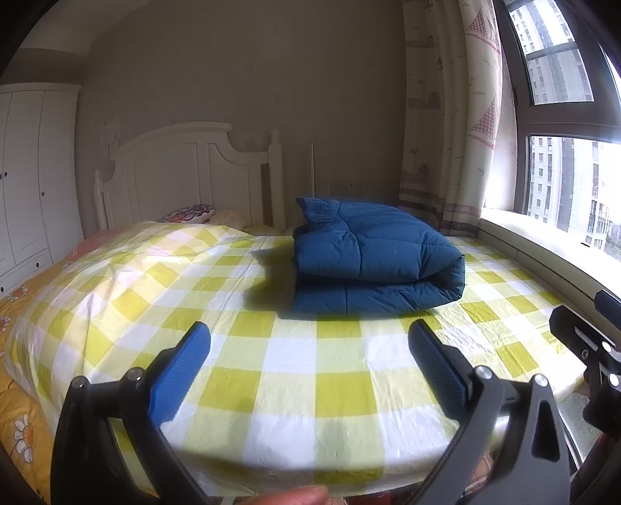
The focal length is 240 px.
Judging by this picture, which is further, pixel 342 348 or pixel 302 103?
pixel 302 103

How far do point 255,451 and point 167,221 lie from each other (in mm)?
1139

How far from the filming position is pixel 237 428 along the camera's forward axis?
0.181m

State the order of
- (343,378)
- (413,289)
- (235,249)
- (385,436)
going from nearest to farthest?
(385,436) → (343,378) → (413,289) → (235,249)

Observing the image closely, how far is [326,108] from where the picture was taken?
115.5cm

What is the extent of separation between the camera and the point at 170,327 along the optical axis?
0.296 metres

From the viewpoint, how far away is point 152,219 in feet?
4.514

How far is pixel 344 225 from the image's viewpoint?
15.61 inches

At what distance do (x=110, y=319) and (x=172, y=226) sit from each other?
0.416 m

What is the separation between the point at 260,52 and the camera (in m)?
1.011

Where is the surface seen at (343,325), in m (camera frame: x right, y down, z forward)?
(0.048, 0.100, 0.334)

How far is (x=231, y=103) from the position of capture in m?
1.149

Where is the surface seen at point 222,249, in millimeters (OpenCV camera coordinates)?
(-223, -15, 585)

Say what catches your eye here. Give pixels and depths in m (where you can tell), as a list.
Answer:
- yellow-and-white checked bed cover (295, 373): 0.254 m
- white wardrobe (27, 187)
- dark blue quilted garment (373, 256): 0.318 m
- white headboard (186, 171): 1.262 m
- orange flowered sheet (19, 408)

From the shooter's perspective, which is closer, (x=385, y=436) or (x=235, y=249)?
(x=385, y=436)

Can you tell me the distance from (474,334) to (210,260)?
1.784 feet

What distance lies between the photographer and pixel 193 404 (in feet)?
0.652

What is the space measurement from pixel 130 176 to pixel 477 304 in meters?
1.916
